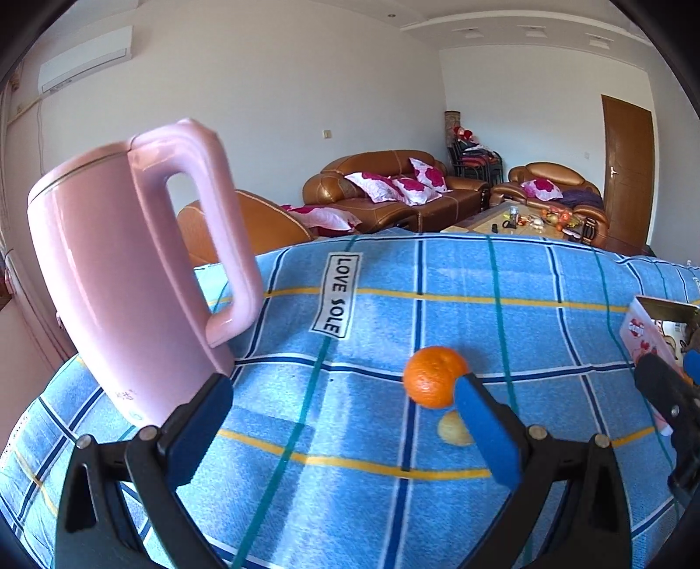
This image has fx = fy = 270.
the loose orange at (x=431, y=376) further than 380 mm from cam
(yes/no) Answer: No
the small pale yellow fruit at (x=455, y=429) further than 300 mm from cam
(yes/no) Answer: No
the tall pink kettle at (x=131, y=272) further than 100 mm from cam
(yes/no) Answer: Yes
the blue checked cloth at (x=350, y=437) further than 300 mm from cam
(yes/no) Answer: No
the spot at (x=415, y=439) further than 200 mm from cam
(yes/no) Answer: No
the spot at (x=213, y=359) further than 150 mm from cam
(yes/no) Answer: Yes
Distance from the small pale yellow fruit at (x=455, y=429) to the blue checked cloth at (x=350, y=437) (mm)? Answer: 66 mm
